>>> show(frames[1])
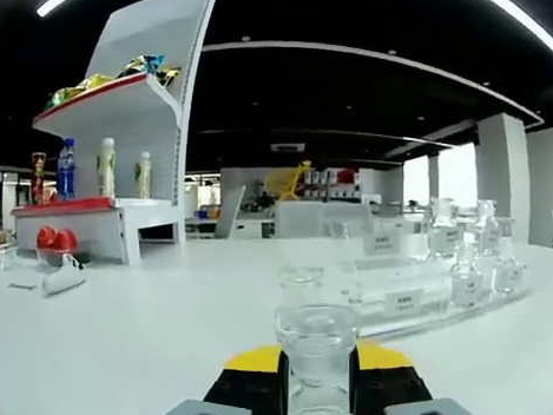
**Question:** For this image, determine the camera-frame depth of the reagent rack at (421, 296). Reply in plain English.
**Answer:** The camera is separated from the reagent rack at (421, 296) by 23.1 cm.

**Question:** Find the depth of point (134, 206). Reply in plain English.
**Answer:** Seen from the camera, point (134, 206) lies at a depth of 60.5 cm.

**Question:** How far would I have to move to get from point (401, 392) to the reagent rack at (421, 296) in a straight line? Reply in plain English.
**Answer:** distance from point (401, 392) to the reagent rack at (421, 296) is roughly 22.0 cm

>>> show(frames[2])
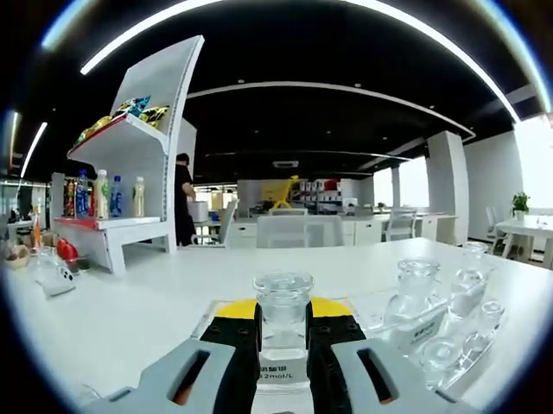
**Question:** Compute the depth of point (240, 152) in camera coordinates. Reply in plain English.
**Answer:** The depth of point (240, 152) is 465.7 cm.

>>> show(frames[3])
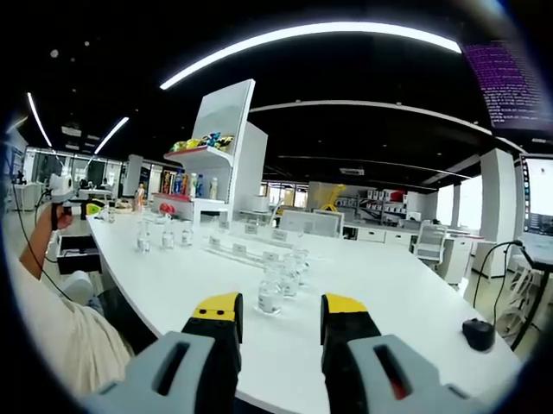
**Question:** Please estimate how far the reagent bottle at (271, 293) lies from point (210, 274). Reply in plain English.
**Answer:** distance from the reagent bottle at (271, 293) to point (210, 274) is roughly 21.3 cm

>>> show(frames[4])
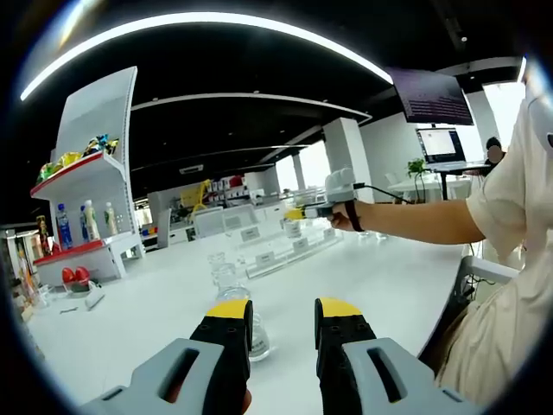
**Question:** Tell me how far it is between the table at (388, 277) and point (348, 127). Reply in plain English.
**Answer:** Taking depth into account, the table at (388, 277) and point (348, 127) are 482.2 cm apart.

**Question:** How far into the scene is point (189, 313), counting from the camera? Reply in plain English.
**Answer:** Point (189, 313) lies at roughly 27.8 cm from the camera.

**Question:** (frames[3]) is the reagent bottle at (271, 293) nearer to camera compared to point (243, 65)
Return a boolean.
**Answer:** true

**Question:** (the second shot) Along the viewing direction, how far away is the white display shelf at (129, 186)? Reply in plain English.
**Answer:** The distance from the camera to the white display shelf at (129, 186) comes out to 65.2 cm.

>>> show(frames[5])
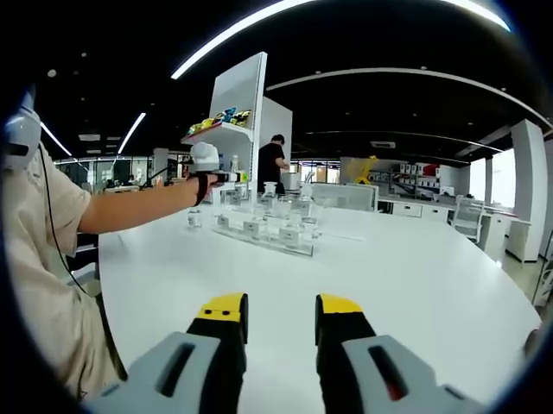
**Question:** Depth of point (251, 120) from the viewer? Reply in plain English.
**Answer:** Point (251, 120) is at a depth of 127.7 cm.

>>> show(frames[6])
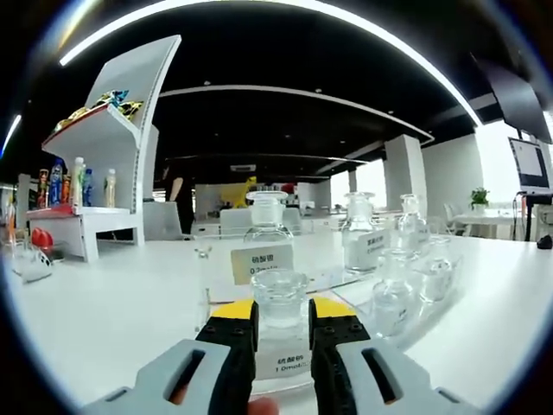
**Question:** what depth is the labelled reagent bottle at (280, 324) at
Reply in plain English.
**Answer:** The distance from the camera to the labelled reagent bottle at (280, 324) is 9.8 cm.

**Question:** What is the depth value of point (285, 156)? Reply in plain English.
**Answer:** The distance from the camera to point (285, 156) comes out to 510.2 cm.

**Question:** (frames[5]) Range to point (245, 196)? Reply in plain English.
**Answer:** The distance from the camera to point (245, 196) is 55.2 cm.

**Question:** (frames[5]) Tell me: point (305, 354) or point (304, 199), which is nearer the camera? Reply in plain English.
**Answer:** From the camera's viewpoint, the closer of point (305, 354) and point (304, 199) is point (305, 354).

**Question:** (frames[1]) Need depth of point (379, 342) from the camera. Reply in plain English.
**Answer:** Point (379, 342) sits 21.3 cm from the camera.

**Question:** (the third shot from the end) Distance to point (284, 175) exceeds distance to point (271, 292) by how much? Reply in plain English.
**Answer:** Along the viewing axis, point (284, 175) lies beyond point (271, 292) by 545.3 cm.

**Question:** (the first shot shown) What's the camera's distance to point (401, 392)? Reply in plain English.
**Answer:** Along the camera's viewing axis, point (401, 392) is 5.3 cm out.

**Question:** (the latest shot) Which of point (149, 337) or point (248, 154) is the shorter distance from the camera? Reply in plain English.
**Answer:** Between point (149, 337) and point (248, 154), the one that comes first in depth is point (149, 337).

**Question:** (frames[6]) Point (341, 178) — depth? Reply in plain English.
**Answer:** Point (341, 178) sits 544.3 cm from the camera.

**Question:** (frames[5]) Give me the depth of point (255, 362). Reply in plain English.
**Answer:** The camera sees point (255, 362) at a depth of 12.4 cm.

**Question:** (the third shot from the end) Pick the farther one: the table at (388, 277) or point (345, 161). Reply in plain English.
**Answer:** Comparing point (345, 161) and the table at (388, 277), the more distant object is point (345, 161).

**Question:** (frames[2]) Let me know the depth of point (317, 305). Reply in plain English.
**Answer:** From where the picture was taken, point (317, 305) is about 9.1 cm away.

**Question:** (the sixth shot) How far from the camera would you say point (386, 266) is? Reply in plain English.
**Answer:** From the look of it, point (386, 266) is 14.7 cm from the camera.

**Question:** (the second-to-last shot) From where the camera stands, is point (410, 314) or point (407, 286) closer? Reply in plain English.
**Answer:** Of point (410, 314) and point (407, 286), the lower depth value goes to point (410, 314).

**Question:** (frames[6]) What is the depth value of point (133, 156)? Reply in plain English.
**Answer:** Seen from the camera, point (133, 156) lies at a depth of 59.9 cm.

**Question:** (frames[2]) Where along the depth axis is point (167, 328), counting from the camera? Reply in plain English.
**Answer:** The picture puts point (167, 328) at a depth of 21.2 cm.

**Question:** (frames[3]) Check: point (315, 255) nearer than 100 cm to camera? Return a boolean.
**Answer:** true

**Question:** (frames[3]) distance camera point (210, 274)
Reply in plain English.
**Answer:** Point (210, 274) appears at a camera distance of 41.9 cm.

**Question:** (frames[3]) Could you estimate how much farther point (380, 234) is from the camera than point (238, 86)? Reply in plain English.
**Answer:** Measured from the camera, point (380, 234) sits behind point (238, 86) by 80.1 cm.

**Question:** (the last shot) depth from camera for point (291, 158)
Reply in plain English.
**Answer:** Seen from the camera, point (291, 158) lies at a depth of 513.5 cm.

